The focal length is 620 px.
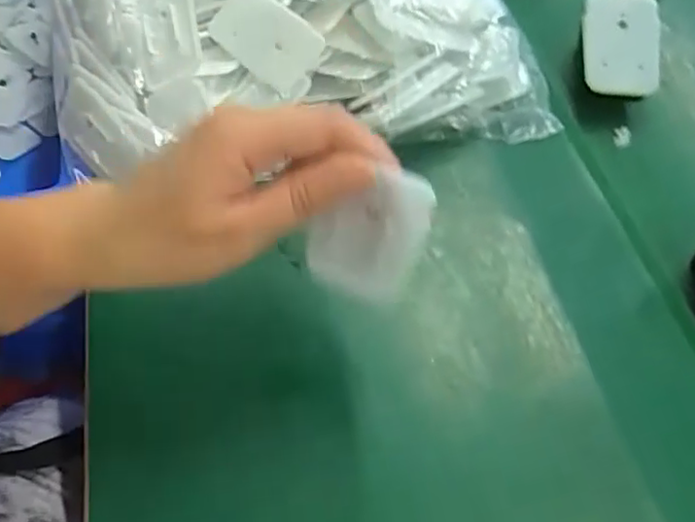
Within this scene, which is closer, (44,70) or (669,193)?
(669,193)

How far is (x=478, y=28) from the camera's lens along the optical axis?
1.224 feet

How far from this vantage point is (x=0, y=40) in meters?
0.543

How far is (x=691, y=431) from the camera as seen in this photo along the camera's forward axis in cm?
32.2

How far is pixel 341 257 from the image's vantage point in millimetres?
259

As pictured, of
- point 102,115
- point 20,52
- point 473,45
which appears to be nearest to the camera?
point 102,115

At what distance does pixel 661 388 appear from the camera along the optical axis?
32.4cm

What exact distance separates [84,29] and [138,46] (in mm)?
38

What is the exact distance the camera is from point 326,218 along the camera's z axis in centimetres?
24.0

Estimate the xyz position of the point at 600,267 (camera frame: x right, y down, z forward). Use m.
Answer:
(0.129, 0.002, 0.344)

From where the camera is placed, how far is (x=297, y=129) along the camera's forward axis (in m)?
0.219

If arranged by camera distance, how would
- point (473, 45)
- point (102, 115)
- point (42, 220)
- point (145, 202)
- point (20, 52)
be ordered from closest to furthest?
point (145, 202), point (42, 220), point (102, 115), point (473, 45), point (20, 52)

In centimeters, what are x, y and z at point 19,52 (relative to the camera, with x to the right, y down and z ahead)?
(-30.8, -19.6, 54.1)

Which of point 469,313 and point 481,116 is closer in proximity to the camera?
point 469,313

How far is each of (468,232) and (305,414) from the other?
0.132 meters

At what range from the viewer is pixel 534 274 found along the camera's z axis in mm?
342

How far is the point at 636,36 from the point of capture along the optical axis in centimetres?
39.0

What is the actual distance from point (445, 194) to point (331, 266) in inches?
5.08

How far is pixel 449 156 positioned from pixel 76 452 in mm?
315

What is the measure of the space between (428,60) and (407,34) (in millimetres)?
20

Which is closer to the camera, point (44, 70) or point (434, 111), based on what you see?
point (434, 111)

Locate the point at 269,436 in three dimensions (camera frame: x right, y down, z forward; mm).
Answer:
(-39, 85, 309)

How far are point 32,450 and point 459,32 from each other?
379 mm
